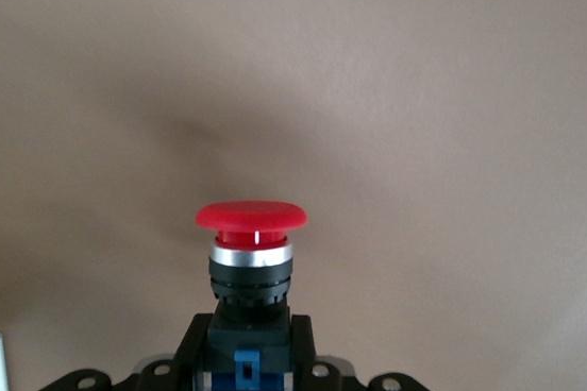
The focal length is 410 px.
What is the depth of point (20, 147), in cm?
29.6
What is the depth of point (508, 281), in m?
0.328
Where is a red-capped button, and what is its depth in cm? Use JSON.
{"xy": [247, 223], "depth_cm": 13.6}
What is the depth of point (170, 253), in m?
0.319
